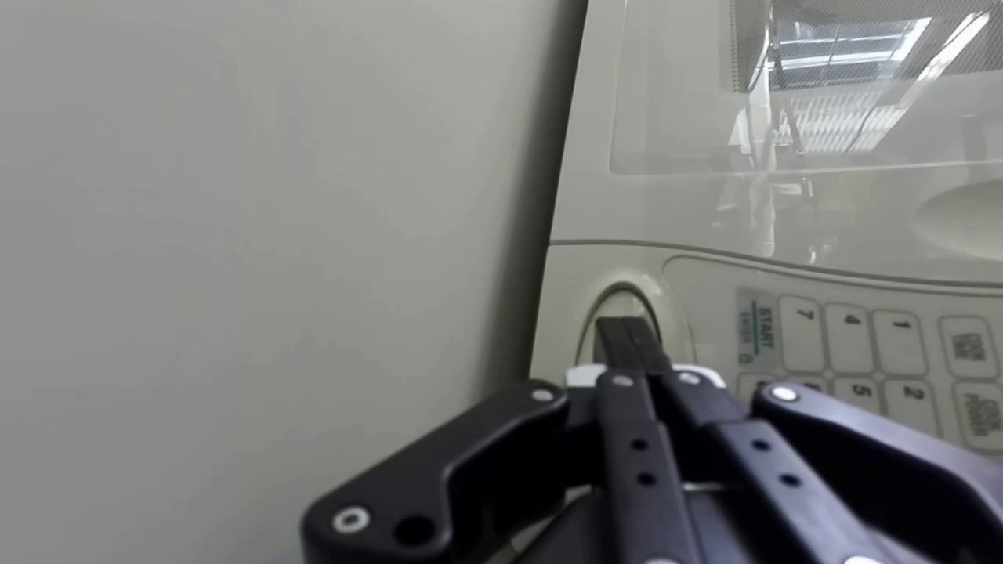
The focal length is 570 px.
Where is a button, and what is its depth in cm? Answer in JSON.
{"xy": [896, 326], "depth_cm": 16.8}
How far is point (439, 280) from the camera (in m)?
0.16
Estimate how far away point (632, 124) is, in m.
0.22
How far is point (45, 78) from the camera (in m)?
0.06
